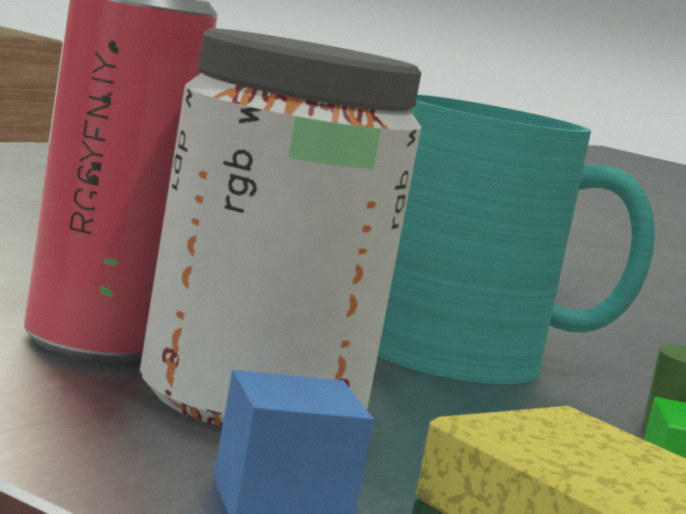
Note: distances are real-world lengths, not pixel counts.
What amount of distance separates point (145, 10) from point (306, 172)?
0.091 metres

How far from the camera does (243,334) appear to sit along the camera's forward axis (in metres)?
0.452

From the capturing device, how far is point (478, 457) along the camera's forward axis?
0.392 meters

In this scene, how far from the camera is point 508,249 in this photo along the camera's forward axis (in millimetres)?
568

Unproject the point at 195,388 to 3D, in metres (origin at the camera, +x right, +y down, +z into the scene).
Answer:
(-0.048, 0.043, 0.459)

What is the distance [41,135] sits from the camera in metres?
2.723

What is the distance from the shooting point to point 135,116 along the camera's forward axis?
1.606 ft

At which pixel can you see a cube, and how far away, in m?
[291, 445], 0.383 m

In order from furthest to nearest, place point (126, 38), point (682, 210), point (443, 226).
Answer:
point (682, 210) → point (443, 226) → point (126, 38)

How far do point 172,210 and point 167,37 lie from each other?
64mm

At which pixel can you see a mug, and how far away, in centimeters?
[497, 242], 56.6 centimeters

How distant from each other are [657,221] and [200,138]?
812mm

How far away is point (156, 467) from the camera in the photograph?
1.369ft

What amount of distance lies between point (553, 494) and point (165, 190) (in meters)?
0.197

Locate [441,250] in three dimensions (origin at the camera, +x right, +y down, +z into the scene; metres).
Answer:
(0.040, -0.003, 0.569)

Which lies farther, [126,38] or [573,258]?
[573,258]

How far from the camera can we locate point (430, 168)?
0.569m

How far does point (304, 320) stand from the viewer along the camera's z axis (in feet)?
1.484

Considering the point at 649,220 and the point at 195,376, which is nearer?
the point at 195,376
